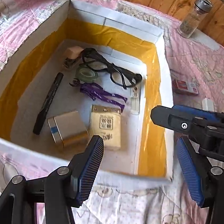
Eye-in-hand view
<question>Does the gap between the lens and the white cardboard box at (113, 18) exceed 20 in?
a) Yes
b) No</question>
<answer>b</answer>
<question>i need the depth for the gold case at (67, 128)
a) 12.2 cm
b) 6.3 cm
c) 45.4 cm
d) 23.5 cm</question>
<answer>d</answer>
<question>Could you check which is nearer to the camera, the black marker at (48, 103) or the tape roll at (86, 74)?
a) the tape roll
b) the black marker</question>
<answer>b</answer>
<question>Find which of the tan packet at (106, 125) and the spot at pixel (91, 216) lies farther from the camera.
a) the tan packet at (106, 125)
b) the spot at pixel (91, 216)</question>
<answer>a</answer>
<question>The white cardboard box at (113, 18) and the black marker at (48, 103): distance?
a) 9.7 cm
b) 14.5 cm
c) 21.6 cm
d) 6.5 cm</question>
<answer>c</answer>
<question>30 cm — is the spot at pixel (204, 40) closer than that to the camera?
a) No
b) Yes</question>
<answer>a</answer>
